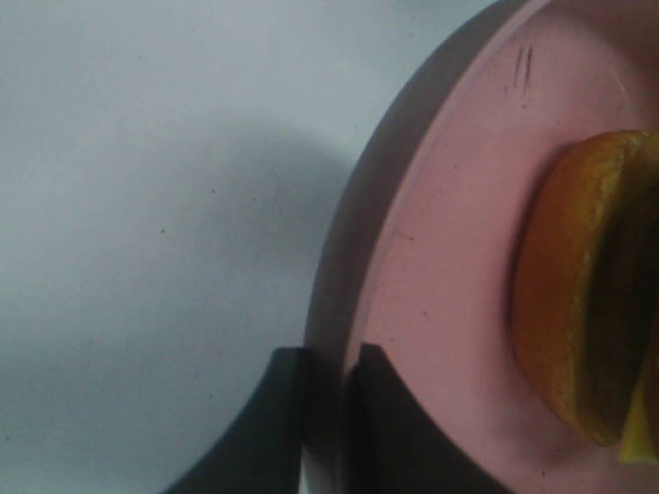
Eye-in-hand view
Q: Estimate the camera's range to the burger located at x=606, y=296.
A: 15.8 cm
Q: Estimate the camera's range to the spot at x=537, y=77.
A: 16.4 cm
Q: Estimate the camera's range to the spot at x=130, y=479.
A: 31.0 cm
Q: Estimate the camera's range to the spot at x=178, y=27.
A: 27.5 cm
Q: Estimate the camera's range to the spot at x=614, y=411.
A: 15.9 cm
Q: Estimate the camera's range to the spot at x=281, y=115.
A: 32.3 cm
